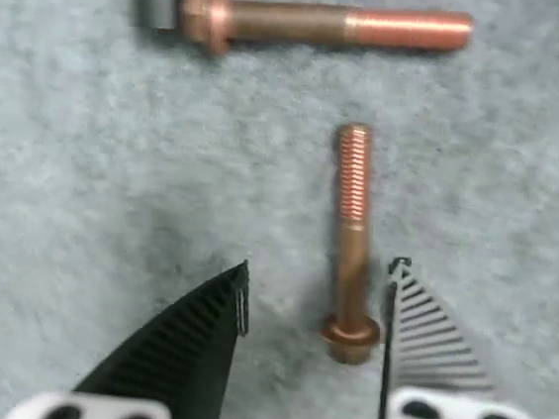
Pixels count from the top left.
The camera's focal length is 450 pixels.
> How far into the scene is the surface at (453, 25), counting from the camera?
108 millimetres.
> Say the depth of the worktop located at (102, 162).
164 millimetres.
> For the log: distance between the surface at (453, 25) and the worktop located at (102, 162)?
124 millimetres.
